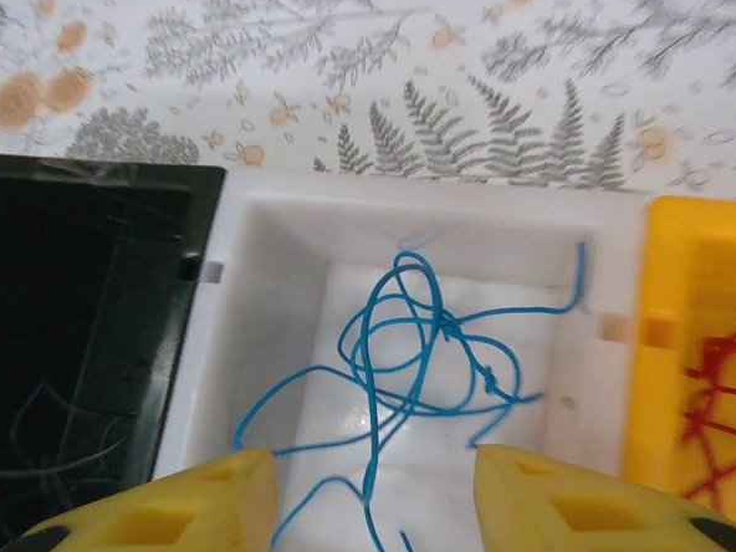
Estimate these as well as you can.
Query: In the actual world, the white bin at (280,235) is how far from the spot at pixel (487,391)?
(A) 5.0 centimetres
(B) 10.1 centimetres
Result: B
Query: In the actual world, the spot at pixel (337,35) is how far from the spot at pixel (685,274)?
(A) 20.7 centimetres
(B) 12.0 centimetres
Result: A
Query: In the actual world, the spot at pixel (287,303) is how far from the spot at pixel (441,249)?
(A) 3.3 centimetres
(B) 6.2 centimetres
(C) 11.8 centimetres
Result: B
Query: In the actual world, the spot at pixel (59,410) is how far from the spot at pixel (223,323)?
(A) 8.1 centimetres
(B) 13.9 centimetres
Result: B
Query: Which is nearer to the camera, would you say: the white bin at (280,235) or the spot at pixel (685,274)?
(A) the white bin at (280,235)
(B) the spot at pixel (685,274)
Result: B
